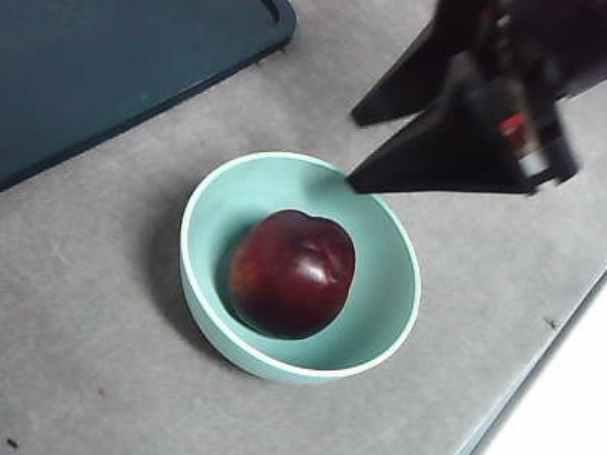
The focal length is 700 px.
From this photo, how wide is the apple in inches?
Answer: 2.3 inches wide.
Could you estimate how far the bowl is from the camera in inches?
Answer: The bowl sits about 14.3 inches away.
